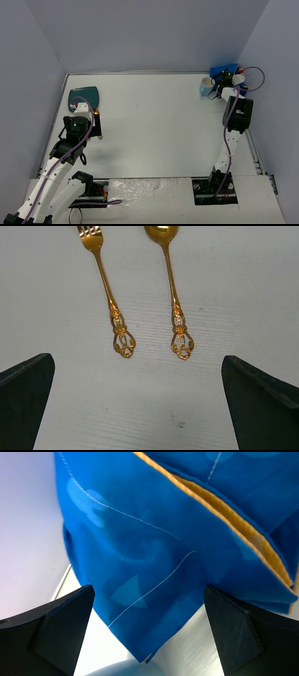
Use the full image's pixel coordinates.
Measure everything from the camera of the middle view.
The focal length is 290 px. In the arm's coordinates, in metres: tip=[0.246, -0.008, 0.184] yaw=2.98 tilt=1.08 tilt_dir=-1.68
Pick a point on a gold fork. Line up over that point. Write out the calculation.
Gold fork: at (100, 273)
Where the gripper would land: (157, 373)
Offset right in the image ≈ -0.068 m
Offset up in the image ≈ 0.118 m
Image right, in the arm's axes = (cos(yaw), sin(yaw)) = (cos(2.98), sin(2.98)) = (-0.987, 0.161)
Image up, in the arm's axes = (-sin(yaw), cos(yaw)) = (-0.161, -0.987)
Move = offset right × image right + offset up × image up = -0.068 × (-0.987, 0.161) + 0.118 × (-0.161, -0.987) = (0.048, -0.127) m
Target = tip + move = (0.246, -0.008) + (0.048, -0.127) = (0.294, -0.135) m
Distance to move = √(0.048² + (-0.127)²) = 0.136 m
Lined up before moving (within 0.02 m)? 0.136 ≥ 0.02, so no
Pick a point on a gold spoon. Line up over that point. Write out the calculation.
Gold spoon: at (167, 258)
Where the gripper would land: (157, 373)
Offset right in the image ≈ 0.013 m
Offset up in the image ≈ 0.133 m
Image right, in the arm's axes = (cos(yaw), sin(yaw)) = (cos(2.98), sin(2.98)) = (-0.987, 0.161)
Image up, in the arm's axes = (-sin(yaw), cos(yaw)) = (-0.161, -0.987)
Move = offset right × image right + offset up × image up = 0.013 × (-0.987, 0.161) + 0.133 × (-0.161, -0.987) = (-0.034, -0.129) m
Target = tip + move = (0.246, -0.008) + (-0.034, -0.129) = (0.212, -0.137) m
Distance to move = √((-0.034)² + (-0.129)²) = 0.133 m
Lined up before moving (within 0.02 m)? 0.133 ≥ 0.02, so no
